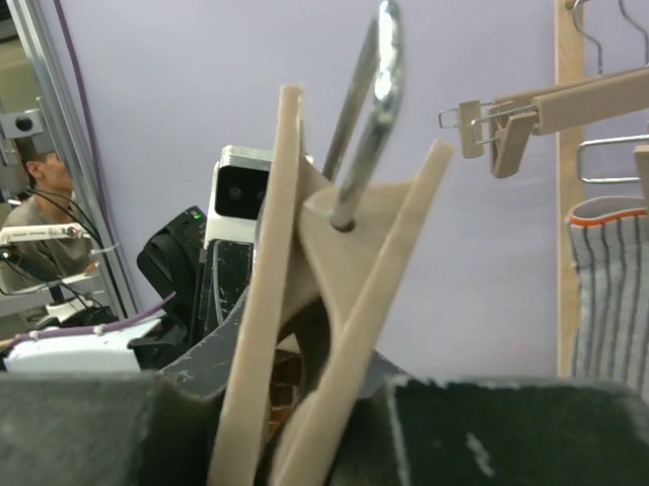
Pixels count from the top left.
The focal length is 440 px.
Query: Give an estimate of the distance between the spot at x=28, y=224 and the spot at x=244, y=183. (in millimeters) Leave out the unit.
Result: 1342
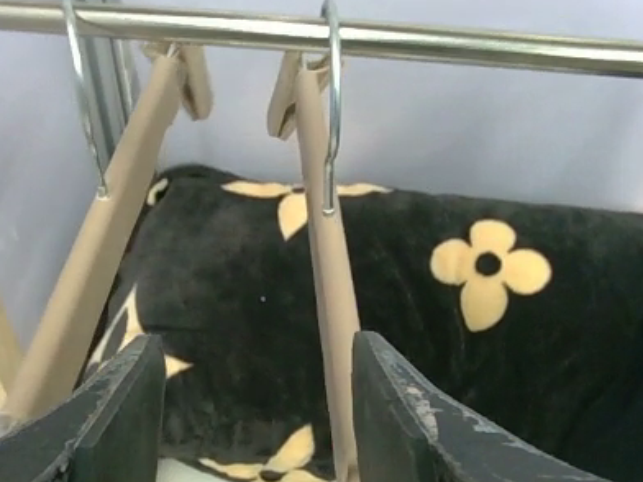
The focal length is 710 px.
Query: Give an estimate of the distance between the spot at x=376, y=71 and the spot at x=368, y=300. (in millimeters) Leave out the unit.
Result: 219
